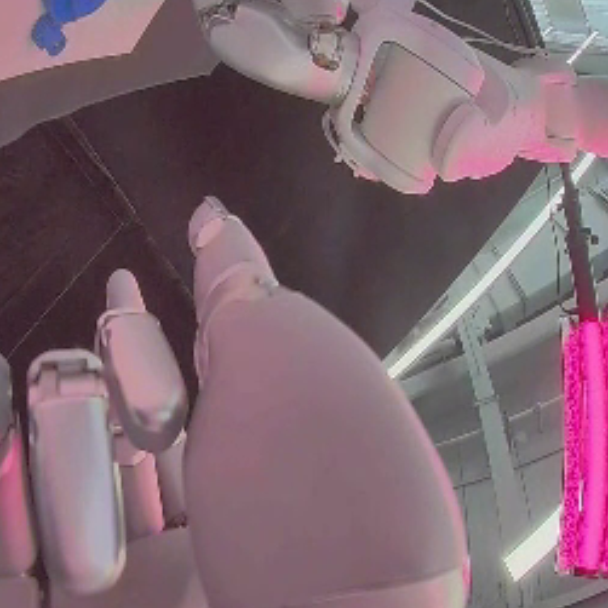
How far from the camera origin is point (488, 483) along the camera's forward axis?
8.499 ft

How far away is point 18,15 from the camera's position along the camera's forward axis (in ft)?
0.42

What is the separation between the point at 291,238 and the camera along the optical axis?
43.27 inches

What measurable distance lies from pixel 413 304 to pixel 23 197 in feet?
4.57

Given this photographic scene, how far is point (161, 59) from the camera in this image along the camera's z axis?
41.8cm

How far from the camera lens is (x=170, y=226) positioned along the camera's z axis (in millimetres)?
906

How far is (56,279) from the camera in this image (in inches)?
24.84

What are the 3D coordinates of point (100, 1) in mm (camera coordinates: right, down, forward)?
(-135, -185, 171)

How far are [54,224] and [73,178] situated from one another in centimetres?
11.1

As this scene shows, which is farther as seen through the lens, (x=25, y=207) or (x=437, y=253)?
(x=437, y=253)

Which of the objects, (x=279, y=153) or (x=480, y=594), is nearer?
(x=279, y=153)

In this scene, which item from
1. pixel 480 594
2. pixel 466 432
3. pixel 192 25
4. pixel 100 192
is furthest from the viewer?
pixel 466 432

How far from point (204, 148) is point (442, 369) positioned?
2662 mm

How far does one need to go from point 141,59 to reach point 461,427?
10.154 feet

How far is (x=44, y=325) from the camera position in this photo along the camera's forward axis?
0.60 meters

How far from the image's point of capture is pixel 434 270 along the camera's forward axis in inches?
53.78

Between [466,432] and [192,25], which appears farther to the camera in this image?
[466,432]

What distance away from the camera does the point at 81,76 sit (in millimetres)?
264

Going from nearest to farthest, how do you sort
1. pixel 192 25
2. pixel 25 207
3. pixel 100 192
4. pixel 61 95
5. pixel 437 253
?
pixel 61 95 < pixel 192 25 < pixel 25 207 < pixel 100 192 < pixel 437 253

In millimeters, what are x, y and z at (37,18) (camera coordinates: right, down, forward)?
(-173, -172, 146)

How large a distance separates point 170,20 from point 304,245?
0.81 metres

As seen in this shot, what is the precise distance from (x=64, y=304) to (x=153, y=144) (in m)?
0.43

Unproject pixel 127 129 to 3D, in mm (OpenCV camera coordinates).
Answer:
(-462, -397, 761)
